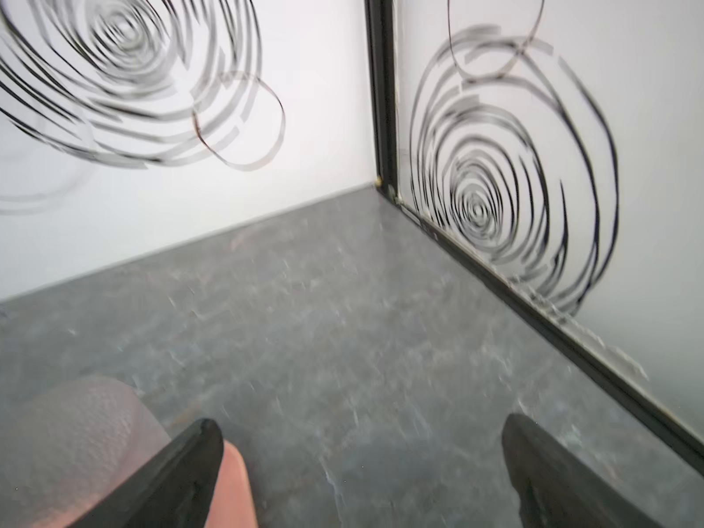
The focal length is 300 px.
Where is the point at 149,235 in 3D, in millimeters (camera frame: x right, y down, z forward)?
(-305, -40, 458)

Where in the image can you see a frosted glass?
[62, 434]

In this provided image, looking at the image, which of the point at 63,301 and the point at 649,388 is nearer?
the point at 649,388

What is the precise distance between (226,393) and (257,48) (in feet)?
1.30

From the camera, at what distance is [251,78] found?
16.08 inches

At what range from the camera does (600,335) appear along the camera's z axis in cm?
26.0

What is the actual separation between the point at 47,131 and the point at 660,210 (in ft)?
2.00

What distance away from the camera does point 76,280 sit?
405 millimetres

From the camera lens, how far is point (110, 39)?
1.135 feet

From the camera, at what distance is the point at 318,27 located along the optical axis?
404mm

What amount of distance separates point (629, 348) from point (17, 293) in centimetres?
72.9

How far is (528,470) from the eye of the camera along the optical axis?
80mm

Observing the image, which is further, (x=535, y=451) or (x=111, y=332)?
(x=111, y=332)

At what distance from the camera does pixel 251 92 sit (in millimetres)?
416

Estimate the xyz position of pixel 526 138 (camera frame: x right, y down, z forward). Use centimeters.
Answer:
(16.3, -11.0, 27.0)

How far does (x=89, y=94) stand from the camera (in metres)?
0.36

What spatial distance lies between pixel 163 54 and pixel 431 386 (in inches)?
18.11

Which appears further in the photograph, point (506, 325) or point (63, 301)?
point (63, 301)
